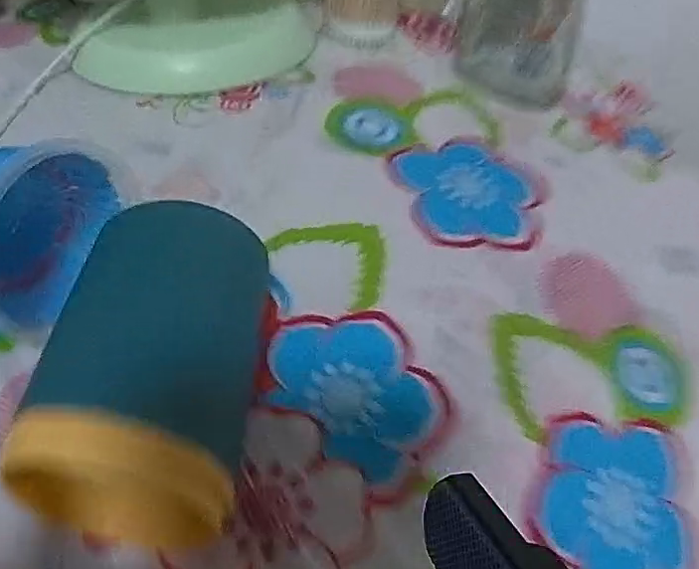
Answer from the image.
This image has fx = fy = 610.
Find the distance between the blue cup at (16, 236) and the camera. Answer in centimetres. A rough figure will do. 23
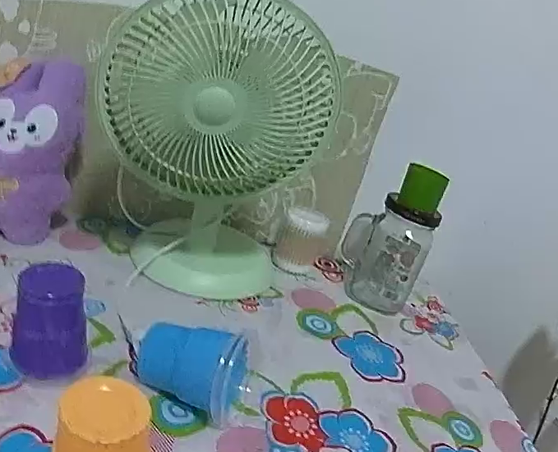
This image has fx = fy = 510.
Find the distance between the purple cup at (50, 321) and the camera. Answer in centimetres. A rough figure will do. 34
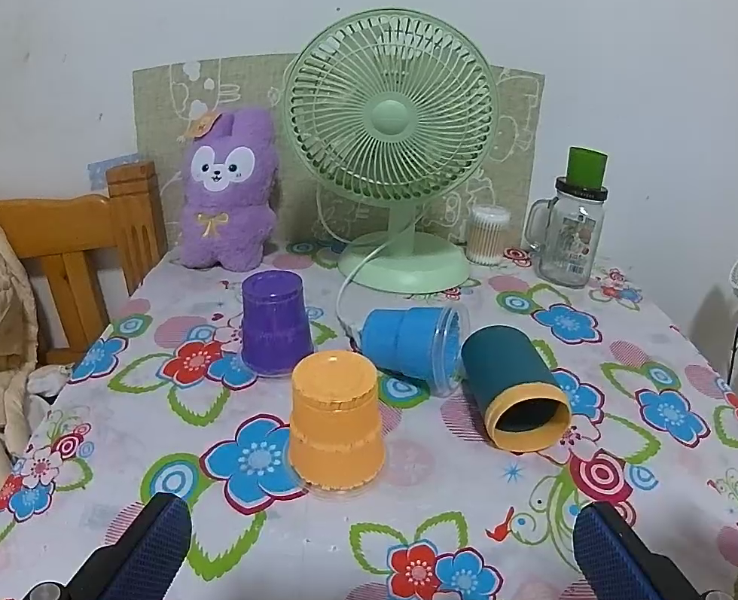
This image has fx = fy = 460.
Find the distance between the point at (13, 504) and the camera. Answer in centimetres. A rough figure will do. 25
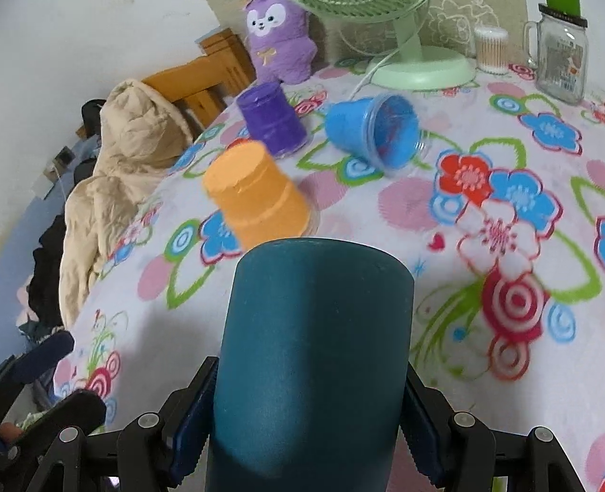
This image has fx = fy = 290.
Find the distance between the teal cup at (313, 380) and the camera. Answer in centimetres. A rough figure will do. 7
